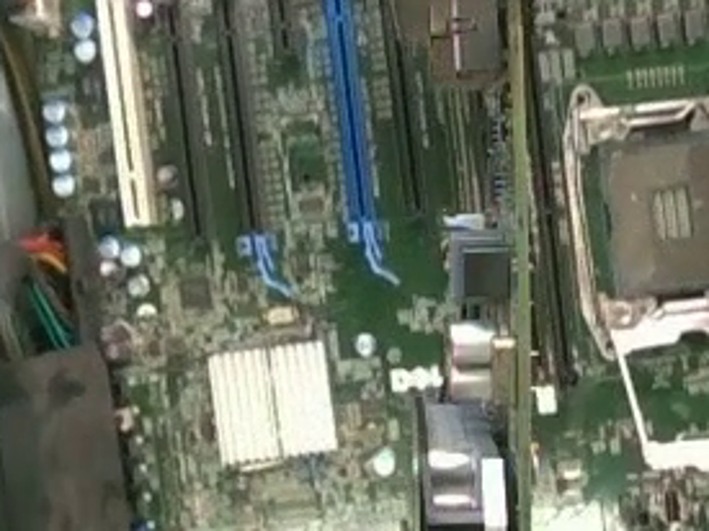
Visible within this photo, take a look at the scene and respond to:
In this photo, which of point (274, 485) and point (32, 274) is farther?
point (274, 485)

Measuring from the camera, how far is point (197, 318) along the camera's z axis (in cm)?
38.9

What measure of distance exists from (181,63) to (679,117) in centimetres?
18.7

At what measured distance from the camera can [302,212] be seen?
385mm

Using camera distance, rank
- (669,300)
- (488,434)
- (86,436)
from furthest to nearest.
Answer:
1. (669,300)
2. (86,436)
3. (488,434)

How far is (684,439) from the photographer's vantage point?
378 millimetres

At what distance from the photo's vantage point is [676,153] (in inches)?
14.74

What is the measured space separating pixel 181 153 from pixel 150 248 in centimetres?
3.8

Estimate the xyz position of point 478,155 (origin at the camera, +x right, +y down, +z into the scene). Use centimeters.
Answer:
(4.7, -4.1, 38.0)

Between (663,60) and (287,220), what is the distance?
154mm

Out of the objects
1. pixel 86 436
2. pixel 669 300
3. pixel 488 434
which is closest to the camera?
pixel 488 434

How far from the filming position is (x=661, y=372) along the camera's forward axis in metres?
0.379

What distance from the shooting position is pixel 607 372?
1.245 ft

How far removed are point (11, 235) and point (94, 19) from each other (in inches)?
3.44

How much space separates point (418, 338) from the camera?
0.384 meters

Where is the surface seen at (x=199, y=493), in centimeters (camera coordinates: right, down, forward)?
(-5.9, 8.7, 39.1)

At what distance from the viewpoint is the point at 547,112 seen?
37.9cm

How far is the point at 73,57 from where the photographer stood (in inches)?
15.28

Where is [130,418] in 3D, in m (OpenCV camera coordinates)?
(-0.084, 0.058, 0.388)

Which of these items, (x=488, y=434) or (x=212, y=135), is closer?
(x=488, y=434)

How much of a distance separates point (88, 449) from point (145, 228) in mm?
89

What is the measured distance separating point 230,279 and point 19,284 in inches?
3.18

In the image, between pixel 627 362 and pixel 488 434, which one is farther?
pixel 627 362
